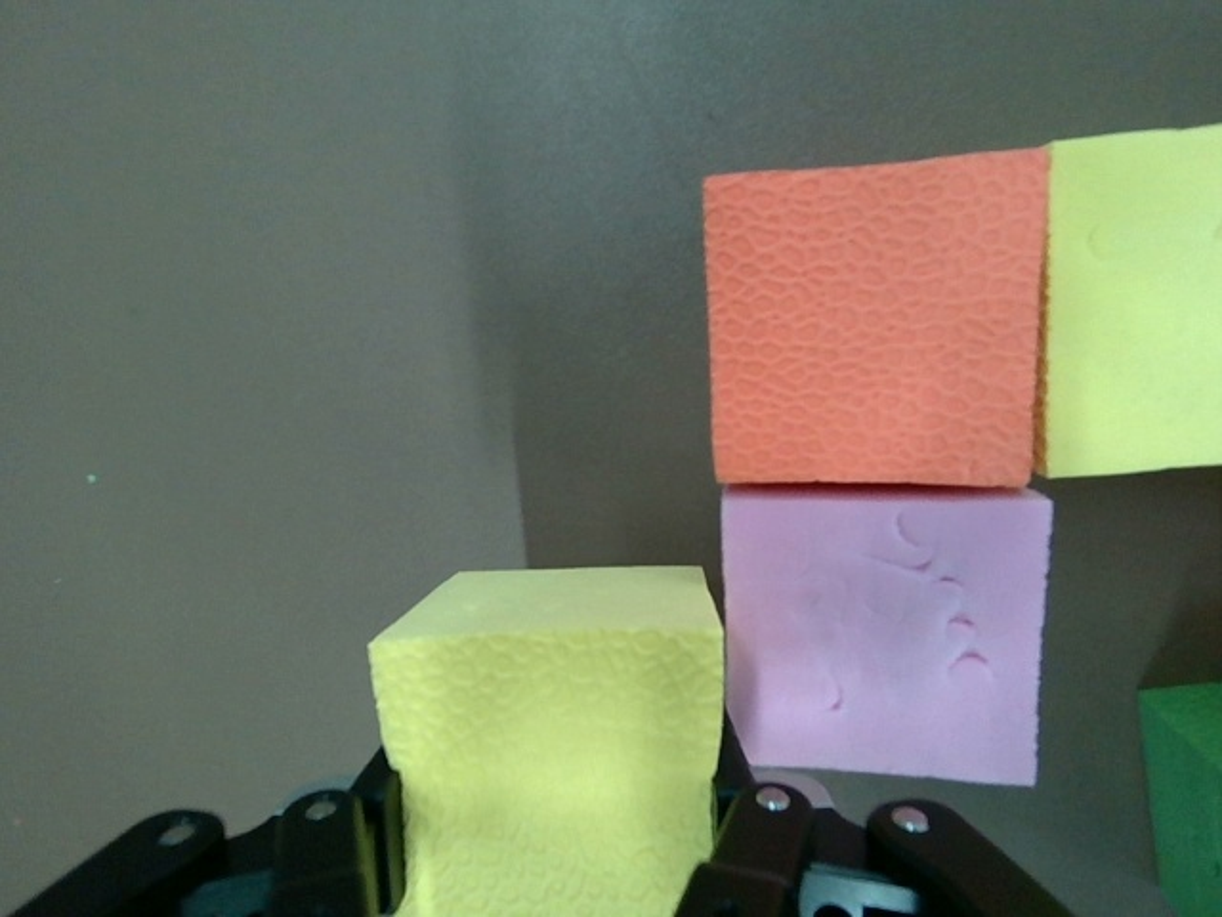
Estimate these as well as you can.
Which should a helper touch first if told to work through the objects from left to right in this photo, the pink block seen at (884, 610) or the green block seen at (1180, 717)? the pink block
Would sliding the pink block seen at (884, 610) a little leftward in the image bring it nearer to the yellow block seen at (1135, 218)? no
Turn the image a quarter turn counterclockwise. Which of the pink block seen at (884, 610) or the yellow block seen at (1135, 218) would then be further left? the yellow block
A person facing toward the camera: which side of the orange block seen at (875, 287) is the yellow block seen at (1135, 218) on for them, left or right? left
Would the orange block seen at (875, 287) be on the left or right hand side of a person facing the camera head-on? left
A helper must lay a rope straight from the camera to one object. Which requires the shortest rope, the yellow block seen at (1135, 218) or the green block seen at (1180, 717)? the yellow block
